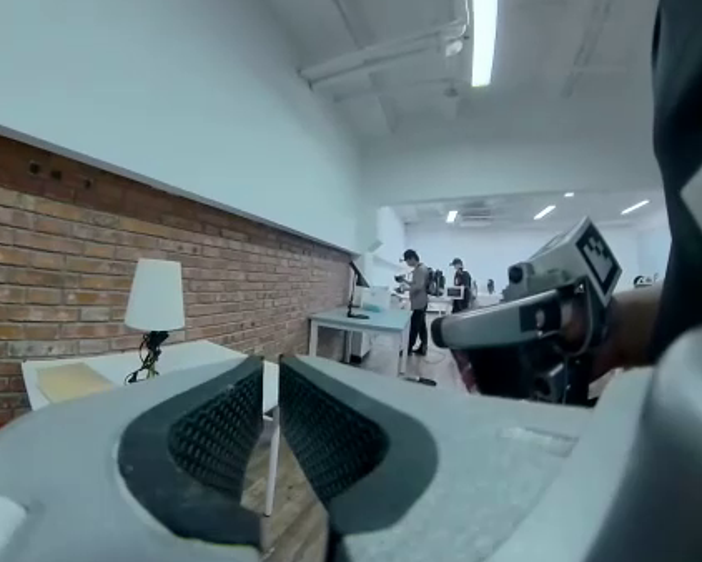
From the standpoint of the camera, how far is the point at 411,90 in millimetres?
2325

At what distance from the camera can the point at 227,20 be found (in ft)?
2.64

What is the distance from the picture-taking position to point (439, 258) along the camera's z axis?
5669 mm

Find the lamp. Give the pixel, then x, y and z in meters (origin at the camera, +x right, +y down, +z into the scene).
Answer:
(157,300), at (-0.454, 0.064, 0.487)

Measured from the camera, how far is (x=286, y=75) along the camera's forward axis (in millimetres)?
1438

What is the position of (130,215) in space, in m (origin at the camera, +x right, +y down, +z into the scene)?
(-0.822, -0.226, 0.684)

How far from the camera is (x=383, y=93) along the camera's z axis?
230.9 cm

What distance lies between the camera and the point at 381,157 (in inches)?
129.94

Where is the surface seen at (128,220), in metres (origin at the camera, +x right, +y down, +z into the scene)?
(-0.824, -0.205, 0.680)

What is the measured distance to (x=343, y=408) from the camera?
7.6cm

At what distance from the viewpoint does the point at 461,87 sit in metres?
2.11

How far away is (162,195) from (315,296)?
170.4 cm

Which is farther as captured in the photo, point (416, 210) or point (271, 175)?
point (416, 210)

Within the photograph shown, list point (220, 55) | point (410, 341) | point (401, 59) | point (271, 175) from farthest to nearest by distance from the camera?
point (410, 341) → point (401, 59) → point (271, 175) → point (220, 55)

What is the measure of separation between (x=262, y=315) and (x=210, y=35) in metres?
1.68

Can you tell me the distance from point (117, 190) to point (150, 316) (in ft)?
1.90

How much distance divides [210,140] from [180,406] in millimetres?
1188

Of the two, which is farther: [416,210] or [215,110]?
[416,210]
